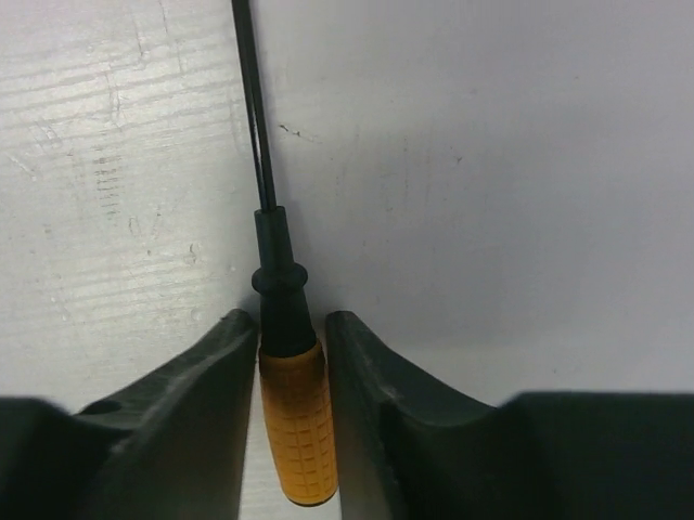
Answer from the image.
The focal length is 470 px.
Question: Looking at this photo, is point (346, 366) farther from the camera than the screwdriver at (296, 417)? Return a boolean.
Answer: false

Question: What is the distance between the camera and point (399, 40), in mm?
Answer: 122 mm

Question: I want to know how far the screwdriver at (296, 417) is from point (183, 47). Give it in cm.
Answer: 10.8 cm

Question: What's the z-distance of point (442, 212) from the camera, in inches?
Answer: 5.6 in

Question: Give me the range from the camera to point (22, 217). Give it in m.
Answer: 0.130 m

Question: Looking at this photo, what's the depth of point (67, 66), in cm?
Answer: 11.6 cm

